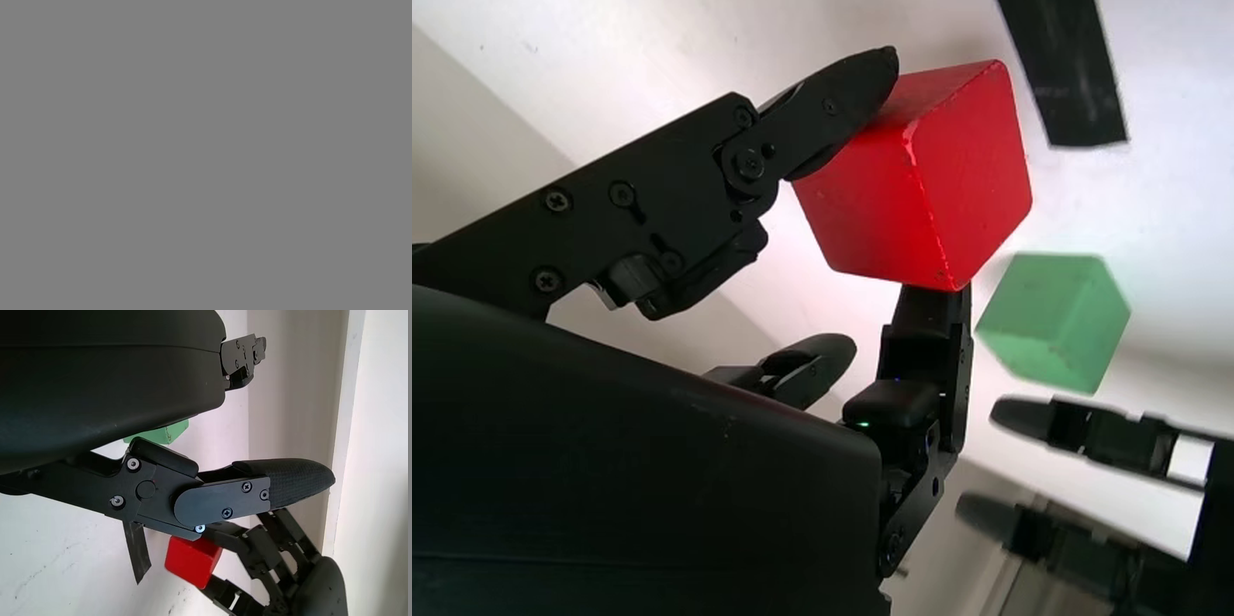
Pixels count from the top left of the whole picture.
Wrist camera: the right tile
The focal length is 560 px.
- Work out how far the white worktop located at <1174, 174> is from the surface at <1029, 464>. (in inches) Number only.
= 22.0
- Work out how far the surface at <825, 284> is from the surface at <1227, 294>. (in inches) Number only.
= 13.2
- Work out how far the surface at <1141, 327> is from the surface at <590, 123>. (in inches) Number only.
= 18.0
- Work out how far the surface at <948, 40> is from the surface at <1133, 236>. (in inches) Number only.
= 4.4
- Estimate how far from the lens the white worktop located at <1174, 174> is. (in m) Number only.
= 0.187
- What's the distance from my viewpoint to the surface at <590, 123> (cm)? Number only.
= 48.9
